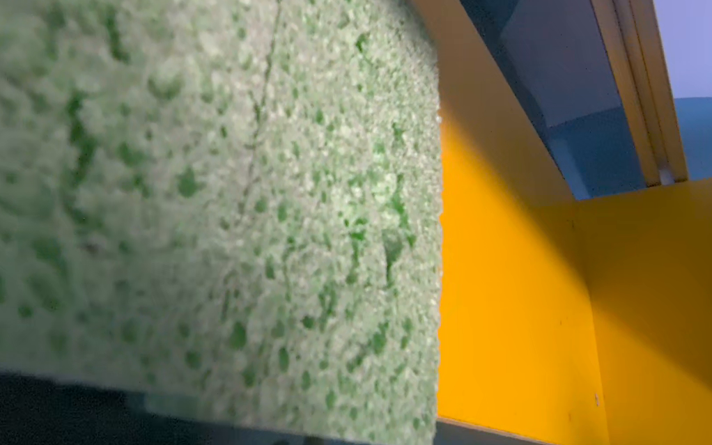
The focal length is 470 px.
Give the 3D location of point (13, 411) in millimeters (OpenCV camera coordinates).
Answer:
(-53, 27, 69)

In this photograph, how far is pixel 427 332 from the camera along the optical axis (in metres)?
0.116

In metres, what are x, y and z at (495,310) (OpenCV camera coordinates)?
(0.062, 0.037, 0.229)

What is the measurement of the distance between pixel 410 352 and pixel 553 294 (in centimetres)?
24.2

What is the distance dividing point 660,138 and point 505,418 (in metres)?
0.281

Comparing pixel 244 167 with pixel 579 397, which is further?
pixel 579 397

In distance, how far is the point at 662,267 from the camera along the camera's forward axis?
392mm

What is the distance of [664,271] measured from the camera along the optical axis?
0.391 meters

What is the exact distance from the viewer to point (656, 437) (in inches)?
14.72

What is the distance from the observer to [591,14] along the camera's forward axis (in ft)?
1.150

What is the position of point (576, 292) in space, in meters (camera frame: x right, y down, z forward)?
(0.161, 0.047, 0.378)

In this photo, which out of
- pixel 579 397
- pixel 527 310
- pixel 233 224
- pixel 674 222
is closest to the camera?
pixel 233 224

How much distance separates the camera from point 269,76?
0.081 m

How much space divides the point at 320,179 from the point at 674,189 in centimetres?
40.5

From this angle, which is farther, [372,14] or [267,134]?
[372,14]

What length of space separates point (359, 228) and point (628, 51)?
0.319 metres

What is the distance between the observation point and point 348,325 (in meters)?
0.093

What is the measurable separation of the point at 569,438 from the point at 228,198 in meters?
0.293

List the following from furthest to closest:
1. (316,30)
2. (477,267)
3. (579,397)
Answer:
(579,397) → (477,267) → (316,30)

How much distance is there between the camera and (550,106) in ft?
1.438

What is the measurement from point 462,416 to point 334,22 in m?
0.142

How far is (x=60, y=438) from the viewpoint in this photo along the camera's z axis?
7.5 cm

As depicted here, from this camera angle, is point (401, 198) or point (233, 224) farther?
point (401, 198)
